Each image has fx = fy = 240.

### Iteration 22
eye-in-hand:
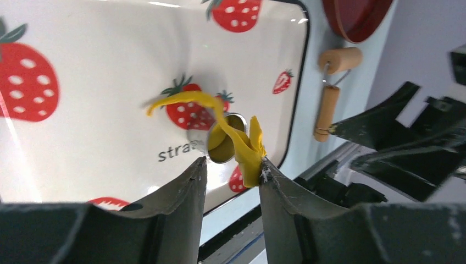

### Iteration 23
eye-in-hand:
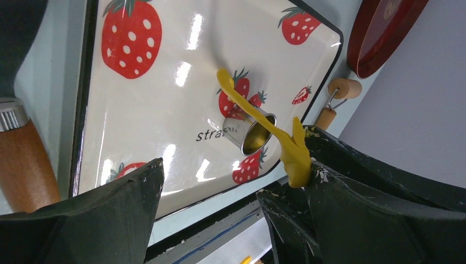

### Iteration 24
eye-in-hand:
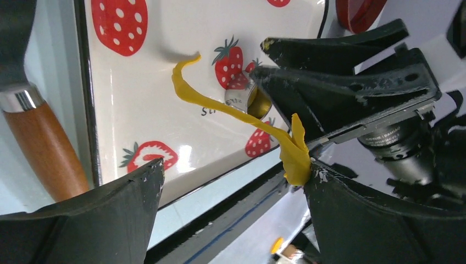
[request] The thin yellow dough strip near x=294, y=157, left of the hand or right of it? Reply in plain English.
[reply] To grasp the thin yellow dough strip near x=294, y=157, the jaws have to slide right.
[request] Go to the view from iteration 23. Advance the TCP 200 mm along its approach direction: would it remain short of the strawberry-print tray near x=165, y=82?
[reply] no
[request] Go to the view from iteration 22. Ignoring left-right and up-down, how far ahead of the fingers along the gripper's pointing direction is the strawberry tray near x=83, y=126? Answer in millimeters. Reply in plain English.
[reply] Looking down the gripper's axis, the fingertips are behind the strawberry tray near x=83, y=126 by 41 mm.
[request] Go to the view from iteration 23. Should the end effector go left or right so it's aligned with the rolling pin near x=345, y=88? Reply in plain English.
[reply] The lateral correction needed for the rolling pin near x=345, y=88 is to the right.
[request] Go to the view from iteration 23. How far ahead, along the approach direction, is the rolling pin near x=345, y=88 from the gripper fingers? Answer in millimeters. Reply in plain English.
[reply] The axial distance from the jaws to the rolling pin near x=345, y=88 is 263 mm.
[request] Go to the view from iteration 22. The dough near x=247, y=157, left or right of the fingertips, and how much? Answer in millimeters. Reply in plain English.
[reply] The arm's lateral step to align the jaws with the dough near x=247, y=157 is 9 mm to the right.
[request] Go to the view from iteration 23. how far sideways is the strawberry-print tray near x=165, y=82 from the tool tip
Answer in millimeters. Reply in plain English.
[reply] The TCP must translate sideways to align with the strawberry-print tray near x=165, y=82, by 54 mm to the left.
